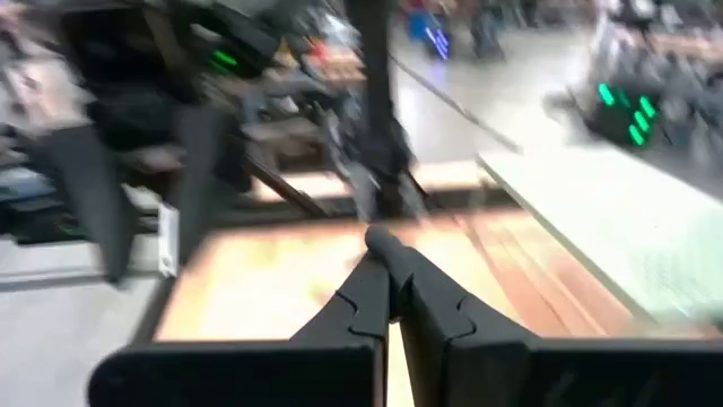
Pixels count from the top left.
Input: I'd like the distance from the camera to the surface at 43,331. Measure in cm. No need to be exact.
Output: 146 cm
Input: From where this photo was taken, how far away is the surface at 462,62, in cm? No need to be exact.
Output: 489 cm
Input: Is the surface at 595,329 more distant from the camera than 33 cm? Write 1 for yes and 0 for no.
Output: 1
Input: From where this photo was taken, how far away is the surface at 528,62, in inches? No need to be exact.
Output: 184 in
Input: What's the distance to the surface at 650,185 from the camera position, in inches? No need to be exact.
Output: 19 in
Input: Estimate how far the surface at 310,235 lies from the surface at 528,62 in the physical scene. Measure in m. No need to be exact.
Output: 4.97 m
